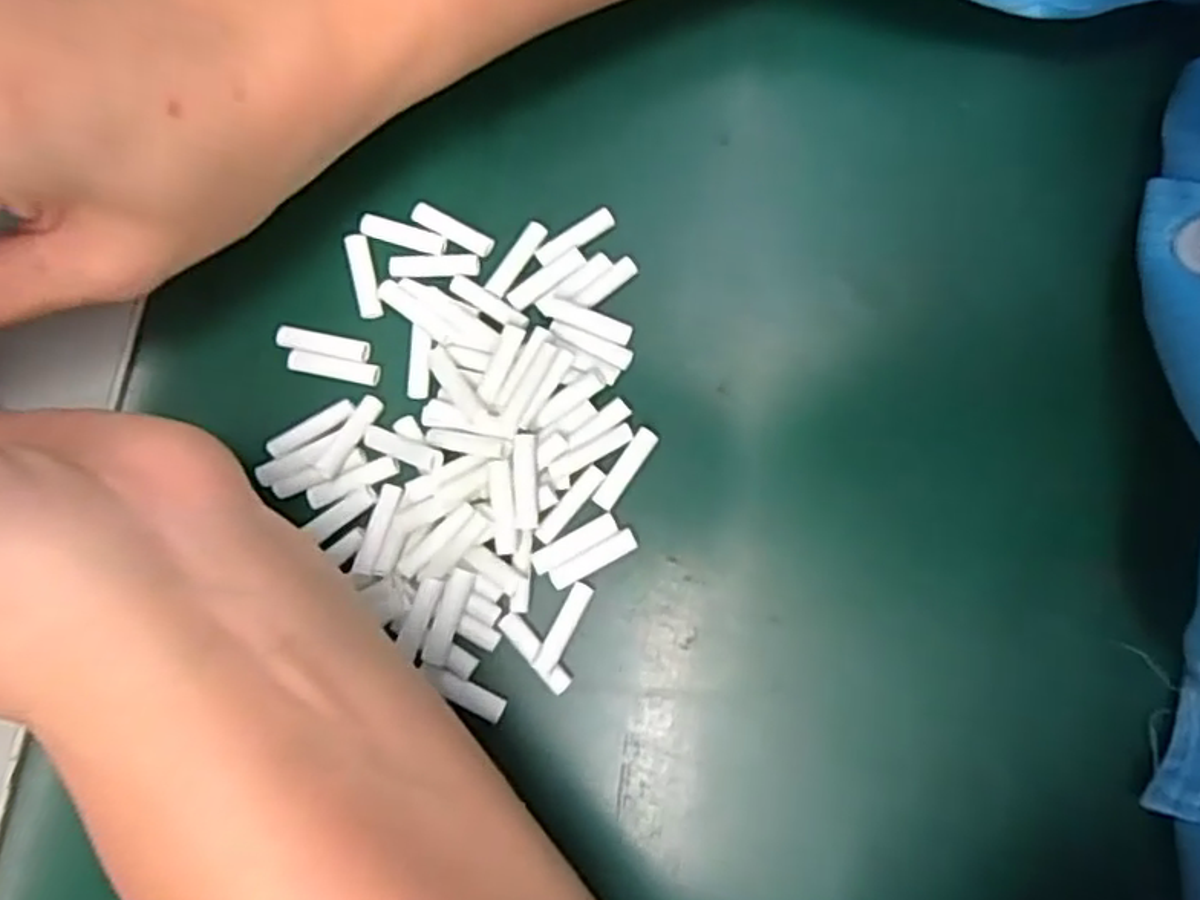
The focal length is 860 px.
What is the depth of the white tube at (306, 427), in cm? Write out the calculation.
Opposite edges: (266, 454), (353, 406)
Actual size ≈ 2.5 cm
Size in pixels = √((353 - 266)² + (454 - 406)²) = 99 px
Distance from the camera = focal length · actual size / size in pixels = 860 · 2.5 / 99 = 21.7 cm
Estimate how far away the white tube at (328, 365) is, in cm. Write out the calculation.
Opposite edges: (287, 358), (379, 377)
Actual size ≈ 2.4 cm
Size in pixels = √((379 - 287)² + (377 - 358)²) = 94 px
Distance from the camera = focal length · actual size / size in pixels = 860 · 2.4 / 94 = 22.0 cm
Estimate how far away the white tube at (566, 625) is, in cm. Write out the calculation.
Opposite edges: (585, 582), (540, 674)
Actual size ≈ 2.5 cm
Size in pixels = √((585 - 540)² + (674 - 582)²) = 102 px
Distance from the camera = focal length · actual size / size in pixels = 860 · 2.5 / 102 = 21.1 cm
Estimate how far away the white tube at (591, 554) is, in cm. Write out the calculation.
Opposite edges: (550, 584), (633, 536)
Actual size ≈ 2.4 cm
Size in pixels = √((633 - 550)² + (584 - 536)²) = 96 px
Distance from the camera = focal length · actual size / size in pixels = 860 · 2.4 / 96 = 21.5 cm
